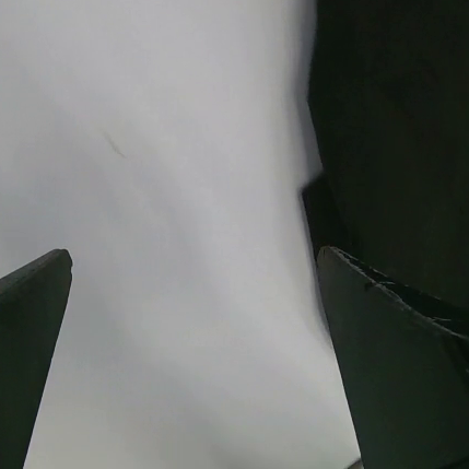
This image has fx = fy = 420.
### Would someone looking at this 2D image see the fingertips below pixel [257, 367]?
no

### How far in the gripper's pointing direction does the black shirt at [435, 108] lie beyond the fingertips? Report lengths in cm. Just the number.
18.6

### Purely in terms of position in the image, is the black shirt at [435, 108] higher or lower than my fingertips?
higher

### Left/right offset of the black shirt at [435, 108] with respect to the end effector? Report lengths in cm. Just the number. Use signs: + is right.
18.9

